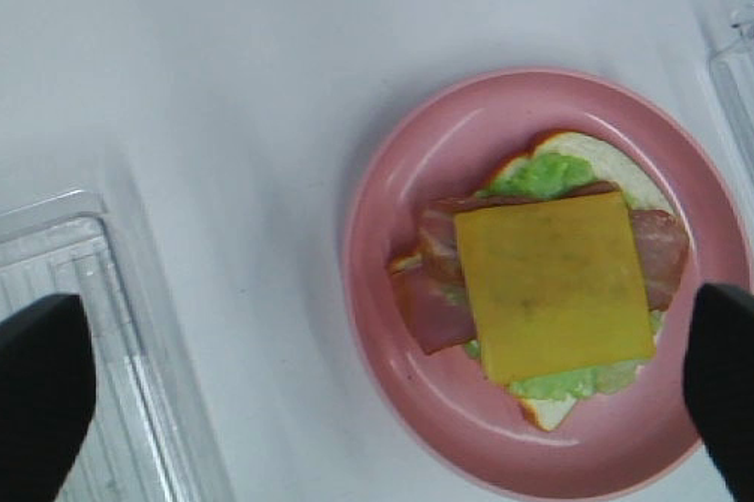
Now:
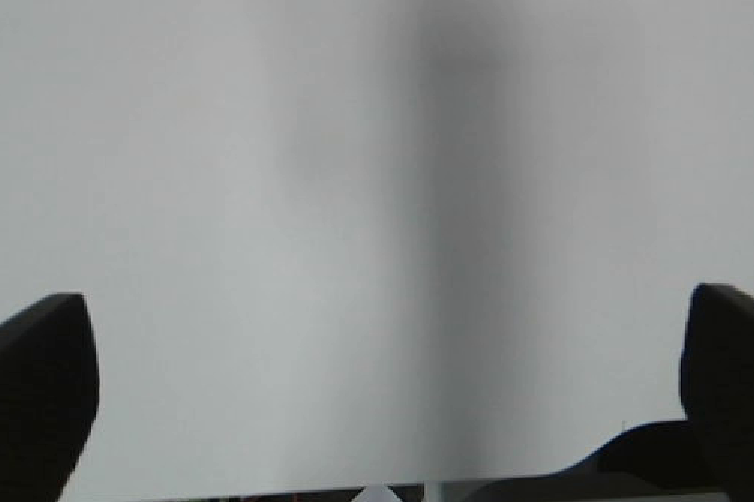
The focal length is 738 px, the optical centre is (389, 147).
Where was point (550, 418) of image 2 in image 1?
out of view
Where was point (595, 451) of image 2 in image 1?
out of view
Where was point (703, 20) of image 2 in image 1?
out of view
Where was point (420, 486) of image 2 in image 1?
out of view
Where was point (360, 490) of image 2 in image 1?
out of view
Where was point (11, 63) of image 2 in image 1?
out of view
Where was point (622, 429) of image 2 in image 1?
out of view
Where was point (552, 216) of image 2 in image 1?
out of view
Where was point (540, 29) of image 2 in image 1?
out of view
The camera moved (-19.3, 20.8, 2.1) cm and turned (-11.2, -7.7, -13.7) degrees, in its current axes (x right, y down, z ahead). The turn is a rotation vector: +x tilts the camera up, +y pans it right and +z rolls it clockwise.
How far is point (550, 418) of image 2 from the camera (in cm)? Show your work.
Same point in image 1: out of view, so can't triangulate
Depth by eye ≈ 37.5 cm
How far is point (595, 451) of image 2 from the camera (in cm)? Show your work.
Same point in image 1: out of view, so can't triangulate
Depth by eye ≈ 37.7 cm
